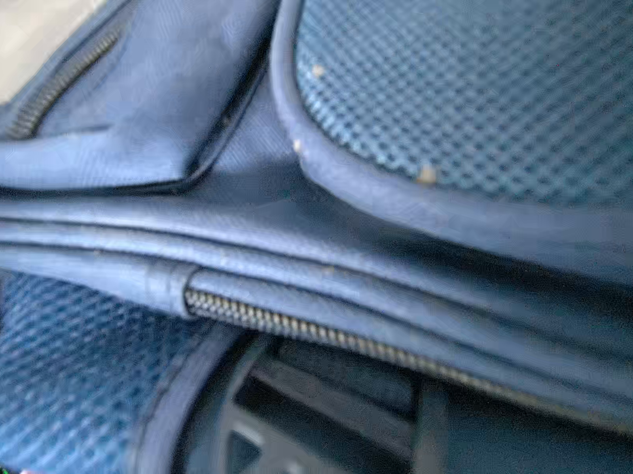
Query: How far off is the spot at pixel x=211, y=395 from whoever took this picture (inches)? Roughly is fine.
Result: 3 inches
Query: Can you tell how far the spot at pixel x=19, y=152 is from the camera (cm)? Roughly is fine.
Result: 6 centimeters
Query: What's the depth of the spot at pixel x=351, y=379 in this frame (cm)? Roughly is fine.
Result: 8 centimeters
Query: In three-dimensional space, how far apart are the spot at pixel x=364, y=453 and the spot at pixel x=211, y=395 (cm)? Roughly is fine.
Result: 5 centimeters
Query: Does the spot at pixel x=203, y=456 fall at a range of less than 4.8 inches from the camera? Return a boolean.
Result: true
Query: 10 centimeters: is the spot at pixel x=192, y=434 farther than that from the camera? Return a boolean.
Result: false
